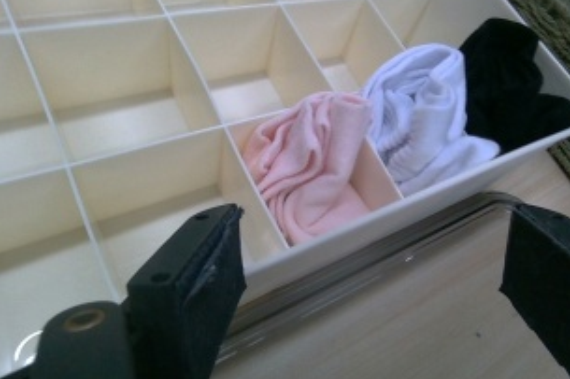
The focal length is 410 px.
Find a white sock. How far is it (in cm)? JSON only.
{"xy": [425, 120], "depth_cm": 16.4}
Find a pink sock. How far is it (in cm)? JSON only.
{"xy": [313, 167], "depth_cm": 16.7}
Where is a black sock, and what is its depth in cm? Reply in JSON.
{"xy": [509, 83], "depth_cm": 20.5}
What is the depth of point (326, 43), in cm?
25.4
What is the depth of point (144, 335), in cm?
6.5
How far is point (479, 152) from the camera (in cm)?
16.8
